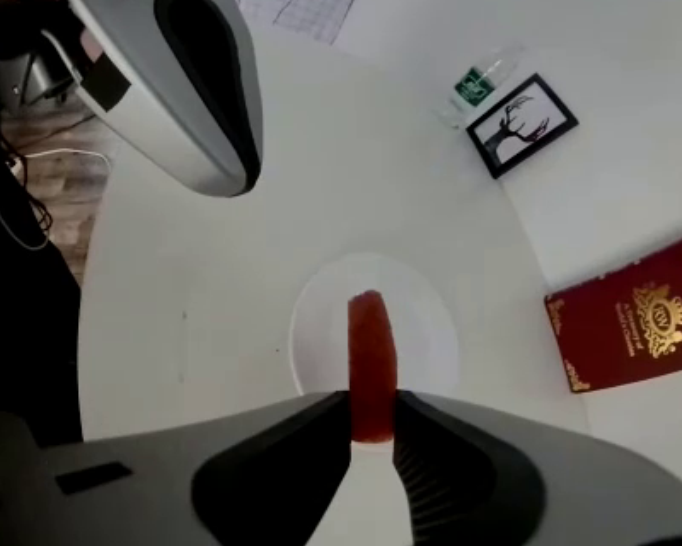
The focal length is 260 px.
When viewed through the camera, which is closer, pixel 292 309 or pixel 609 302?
pixel 292 309

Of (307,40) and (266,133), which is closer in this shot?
(266,133)

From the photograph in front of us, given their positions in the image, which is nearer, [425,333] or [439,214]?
[425,333]

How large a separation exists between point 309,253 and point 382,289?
2.66 inches

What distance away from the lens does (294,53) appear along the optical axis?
320mm

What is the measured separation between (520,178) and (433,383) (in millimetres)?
471

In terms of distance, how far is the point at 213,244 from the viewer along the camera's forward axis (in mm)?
172

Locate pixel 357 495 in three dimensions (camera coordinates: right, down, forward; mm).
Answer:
(6, 151, 144)

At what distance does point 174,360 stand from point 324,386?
0.302 ft

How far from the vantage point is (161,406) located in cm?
12.3

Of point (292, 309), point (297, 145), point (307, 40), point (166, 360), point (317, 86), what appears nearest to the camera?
point (166, 360)

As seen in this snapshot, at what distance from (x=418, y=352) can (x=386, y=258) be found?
8.6 cm

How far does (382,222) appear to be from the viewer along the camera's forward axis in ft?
0.828

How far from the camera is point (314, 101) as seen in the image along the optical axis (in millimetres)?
287

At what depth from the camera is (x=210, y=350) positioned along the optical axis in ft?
0.483

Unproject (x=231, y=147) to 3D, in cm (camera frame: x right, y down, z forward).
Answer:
(-4.2, -4.7, 8.9)

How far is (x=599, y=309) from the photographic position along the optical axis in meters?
0.278

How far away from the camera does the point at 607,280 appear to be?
0.882 ft

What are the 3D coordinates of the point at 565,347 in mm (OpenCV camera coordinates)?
(365, 127, 323)

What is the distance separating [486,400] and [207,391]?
0.251 m

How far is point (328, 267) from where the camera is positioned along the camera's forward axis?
0.195 m

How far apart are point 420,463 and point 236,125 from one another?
0.149 metres

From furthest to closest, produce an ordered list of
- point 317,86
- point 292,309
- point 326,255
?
point 317,86, point 326,255, point 292,309
